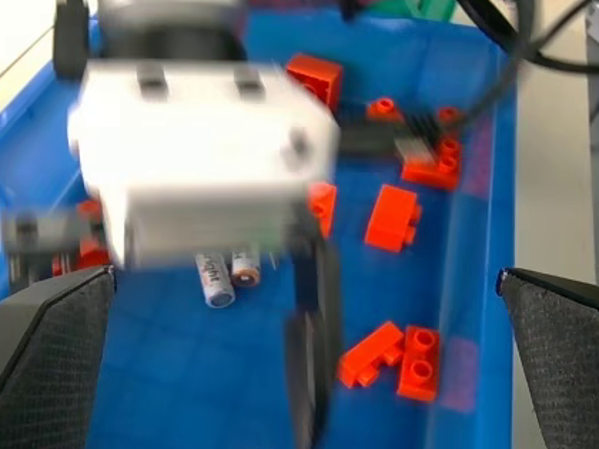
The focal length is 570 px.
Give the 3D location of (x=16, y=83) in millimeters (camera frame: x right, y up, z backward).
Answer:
(-193, 97, -371)

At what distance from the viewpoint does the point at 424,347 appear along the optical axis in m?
0.24

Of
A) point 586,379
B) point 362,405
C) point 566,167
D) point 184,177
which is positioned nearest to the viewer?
point 586,379

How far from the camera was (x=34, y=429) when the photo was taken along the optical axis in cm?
6.5

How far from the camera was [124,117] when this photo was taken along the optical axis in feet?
0.40

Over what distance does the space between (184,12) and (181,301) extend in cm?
14.0

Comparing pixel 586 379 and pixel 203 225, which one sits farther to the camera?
pixel 203 225

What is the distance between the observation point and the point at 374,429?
22.5 centimetres

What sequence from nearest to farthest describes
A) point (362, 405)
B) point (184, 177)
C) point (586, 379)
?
point (586, 379)
point (184, 177)
point (362, 405)

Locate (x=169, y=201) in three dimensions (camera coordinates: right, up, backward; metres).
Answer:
(-0.029, 0.005, -0.123)

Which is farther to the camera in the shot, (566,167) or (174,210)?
(566,167)

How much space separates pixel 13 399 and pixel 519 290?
80 millimetres

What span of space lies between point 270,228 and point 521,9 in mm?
132

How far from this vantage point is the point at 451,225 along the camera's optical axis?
0.29 meters

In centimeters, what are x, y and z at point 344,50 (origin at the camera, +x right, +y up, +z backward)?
(2.7, 10.5, -34.5)

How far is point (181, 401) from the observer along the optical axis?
23.0 cm

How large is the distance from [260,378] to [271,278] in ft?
0.17

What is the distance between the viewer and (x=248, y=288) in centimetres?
26.8

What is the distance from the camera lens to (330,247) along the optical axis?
0.16m

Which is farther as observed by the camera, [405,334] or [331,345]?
[405,334]

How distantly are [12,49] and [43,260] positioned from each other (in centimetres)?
26.5

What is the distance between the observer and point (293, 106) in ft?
0.46
